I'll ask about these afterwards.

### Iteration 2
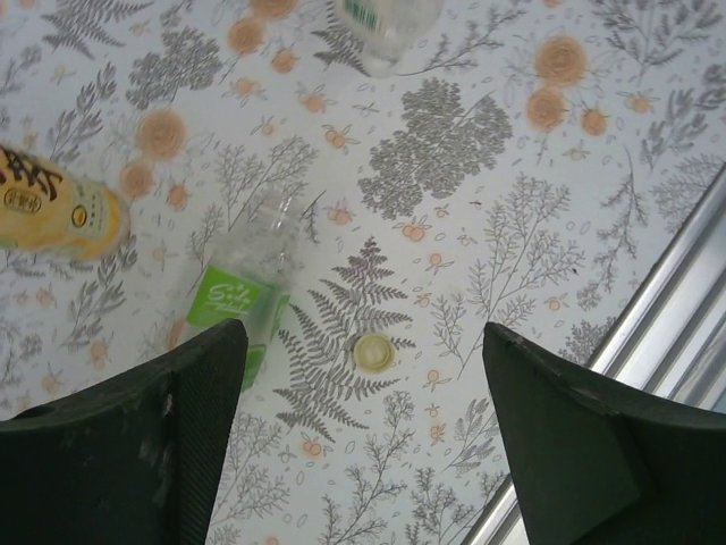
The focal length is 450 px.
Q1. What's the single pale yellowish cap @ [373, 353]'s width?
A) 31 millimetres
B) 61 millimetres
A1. A


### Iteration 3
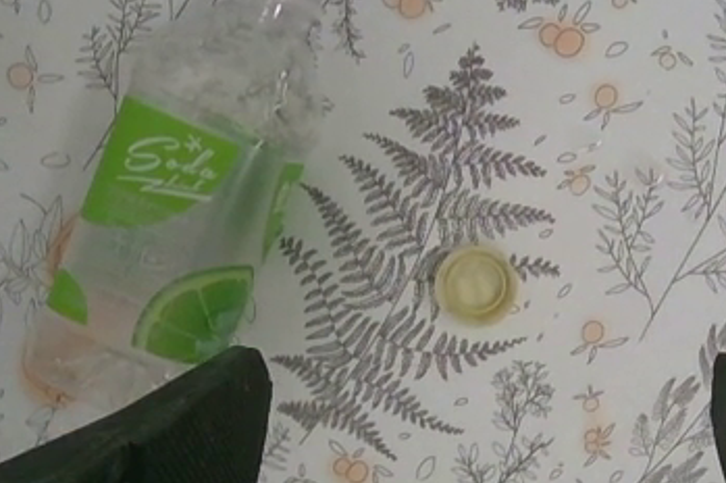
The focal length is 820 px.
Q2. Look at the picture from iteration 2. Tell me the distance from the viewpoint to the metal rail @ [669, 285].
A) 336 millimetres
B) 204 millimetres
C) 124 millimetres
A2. A

